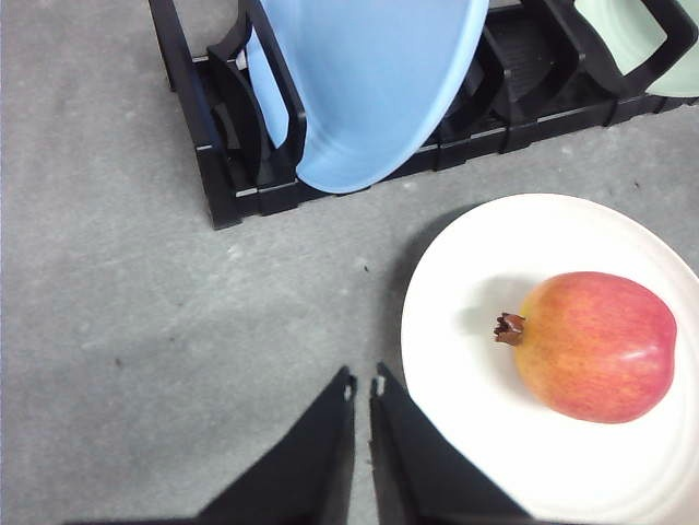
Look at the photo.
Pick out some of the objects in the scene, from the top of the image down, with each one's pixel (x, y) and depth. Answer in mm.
- light green plate: [631, 34], 377 mm
- black dish rack: [538, 70], 381 mm
- light blue plate: [374, 79], 267 mm
- white plate: [646, 470], 285 mm

